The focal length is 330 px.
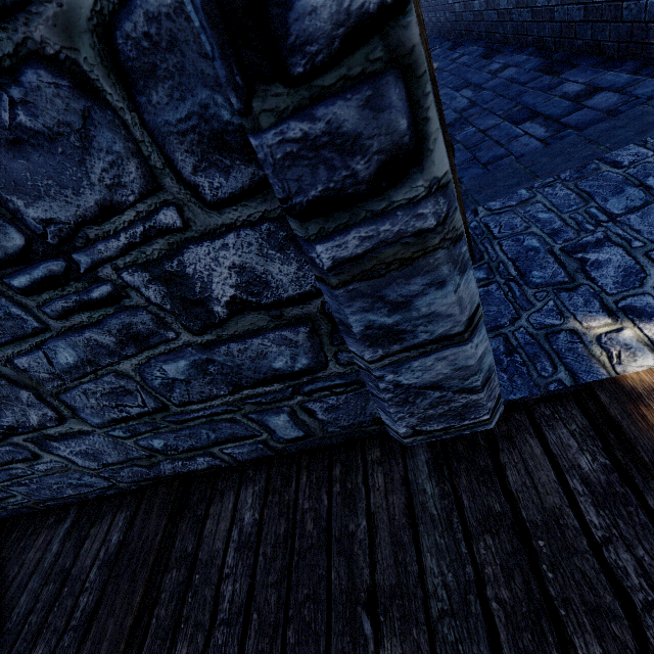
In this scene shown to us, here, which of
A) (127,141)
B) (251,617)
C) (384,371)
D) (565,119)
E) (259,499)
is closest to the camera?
(127,141)

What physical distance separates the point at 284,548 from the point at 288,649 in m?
0.40

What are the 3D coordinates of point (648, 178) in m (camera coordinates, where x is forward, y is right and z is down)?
(2.34, 2.30, -1.06)

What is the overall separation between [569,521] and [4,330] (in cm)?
254

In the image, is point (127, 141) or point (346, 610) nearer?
point (127, 141)

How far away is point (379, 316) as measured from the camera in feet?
3.38

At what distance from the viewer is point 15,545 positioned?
9.38 feet

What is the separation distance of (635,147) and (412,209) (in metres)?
3.13

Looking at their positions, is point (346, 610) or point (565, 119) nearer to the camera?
point (346, 610)

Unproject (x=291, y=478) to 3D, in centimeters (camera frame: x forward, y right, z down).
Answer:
(206, -22, 96)

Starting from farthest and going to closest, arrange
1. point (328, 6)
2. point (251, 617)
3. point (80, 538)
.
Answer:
point (80, 538) → point (251, 617) → point (328, 6)

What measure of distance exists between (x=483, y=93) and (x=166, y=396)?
20.2 feet

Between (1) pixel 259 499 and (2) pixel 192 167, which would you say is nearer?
(2) pixel 192 167

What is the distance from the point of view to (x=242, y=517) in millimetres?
2031

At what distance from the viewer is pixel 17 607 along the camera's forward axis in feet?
7.76

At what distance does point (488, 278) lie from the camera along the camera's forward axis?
2387 millimetres

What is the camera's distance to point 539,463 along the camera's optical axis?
1.52m

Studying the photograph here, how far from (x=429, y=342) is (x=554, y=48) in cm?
650

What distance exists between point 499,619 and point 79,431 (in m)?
2.39

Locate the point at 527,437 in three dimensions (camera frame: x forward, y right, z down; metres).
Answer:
(1.61, 0.99, 0.55)

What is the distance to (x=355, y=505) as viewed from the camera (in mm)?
1772

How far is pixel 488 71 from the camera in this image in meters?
5.76

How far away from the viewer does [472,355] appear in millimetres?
1152
